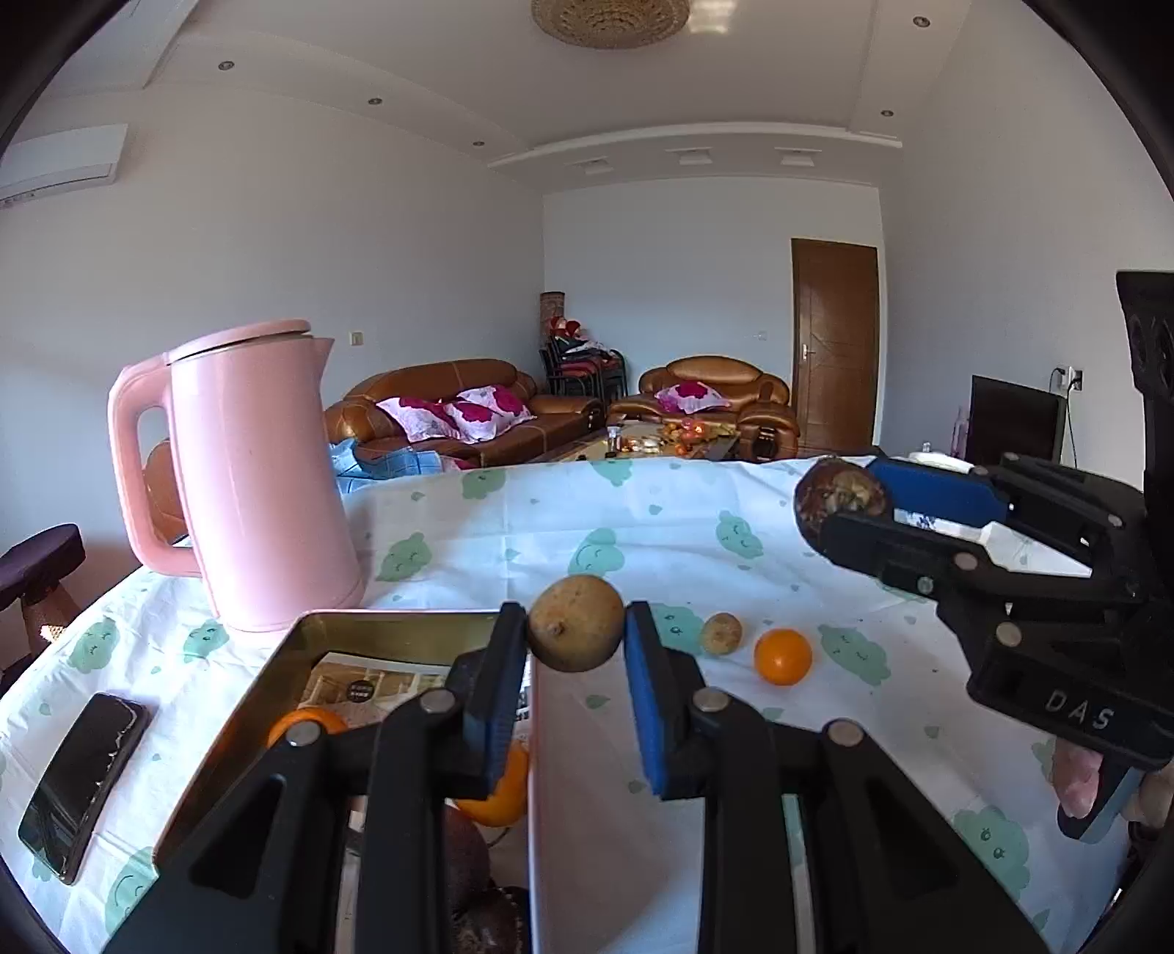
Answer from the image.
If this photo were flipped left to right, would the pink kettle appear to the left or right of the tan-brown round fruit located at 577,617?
right

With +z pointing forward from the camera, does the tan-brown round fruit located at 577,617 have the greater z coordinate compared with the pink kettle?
no

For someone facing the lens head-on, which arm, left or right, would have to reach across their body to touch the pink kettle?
left

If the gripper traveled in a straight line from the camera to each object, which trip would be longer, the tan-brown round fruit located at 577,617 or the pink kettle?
the pink kettle

